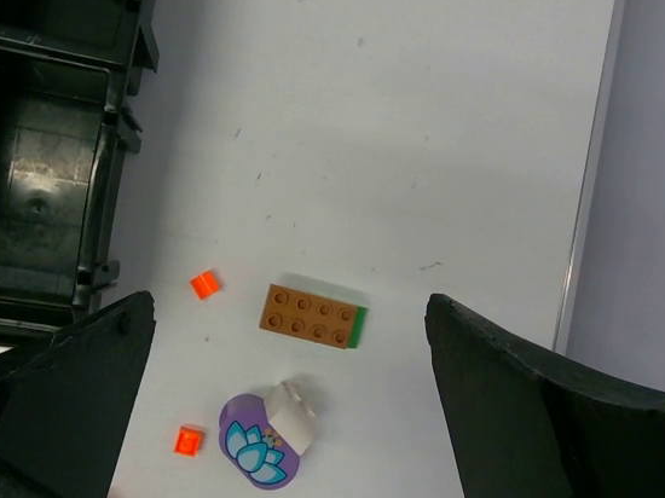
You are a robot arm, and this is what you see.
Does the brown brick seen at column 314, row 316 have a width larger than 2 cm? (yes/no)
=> Yes.
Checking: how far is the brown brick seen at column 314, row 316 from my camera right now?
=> 33.1 cm.
